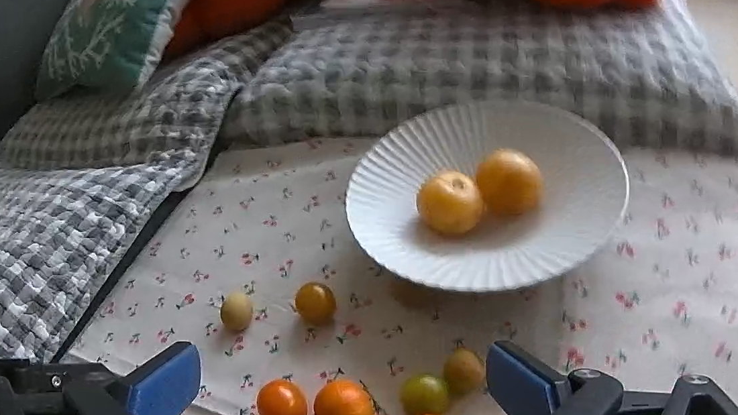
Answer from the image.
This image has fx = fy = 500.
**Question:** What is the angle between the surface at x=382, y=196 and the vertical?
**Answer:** about 63 deg

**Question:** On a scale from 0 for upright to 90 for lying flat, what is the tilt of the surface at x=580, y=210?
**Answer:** about 58 deg

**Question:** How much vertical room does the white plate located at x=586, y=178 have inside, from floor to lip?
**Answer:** about 3.5 cm

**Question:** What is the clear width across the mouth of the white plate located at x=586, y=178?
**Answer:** about 19.6 cm

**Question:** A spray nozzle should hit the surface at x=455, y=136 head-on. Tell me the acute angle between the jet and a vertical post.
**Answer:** about 27 deg

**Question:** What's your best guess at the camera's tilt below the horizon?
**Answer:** about 41 deg

